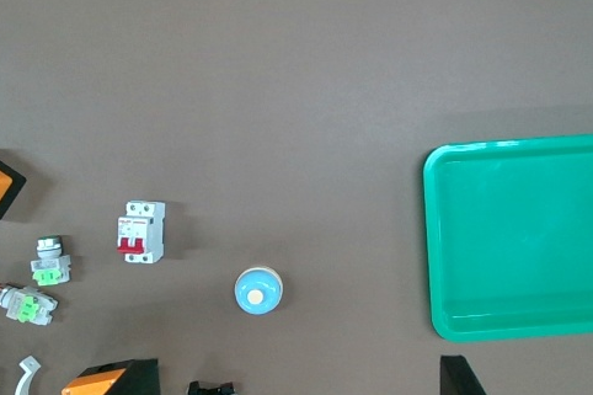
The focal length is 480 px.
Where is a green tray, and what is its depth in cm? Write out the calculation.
Location: (551, 230)
Edge pixels: (546, 138), (559, 334)
Span in the image = √((559 - 546)² + (334 - 138)²) = 196 px
Actual span ≈ 26.4 cm
Depth = focal length × actual span / span in the image = 480 × 26.4 / 196 = 64.7 cm
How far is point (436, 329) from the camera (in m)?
0.635
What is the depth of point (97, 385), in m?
0.595
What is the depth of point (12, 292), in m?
0.630
